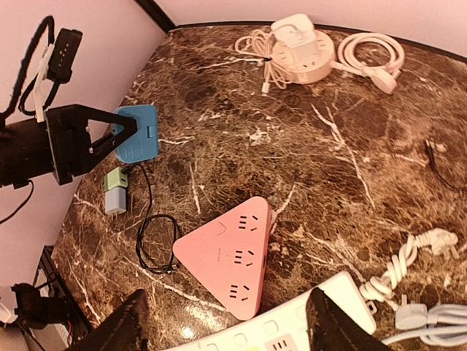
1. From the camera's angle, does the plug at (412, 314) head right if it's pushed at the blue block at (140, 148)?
no
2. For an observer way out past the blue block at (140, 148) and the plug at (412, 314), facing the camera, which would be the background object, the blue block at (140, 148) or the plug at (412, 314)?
the plug
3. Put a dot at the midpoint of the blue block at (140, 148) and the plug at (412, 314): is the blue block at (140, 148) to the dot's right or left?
left
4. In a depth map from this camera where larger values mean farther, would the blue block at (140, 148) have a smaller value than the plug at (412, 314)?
no
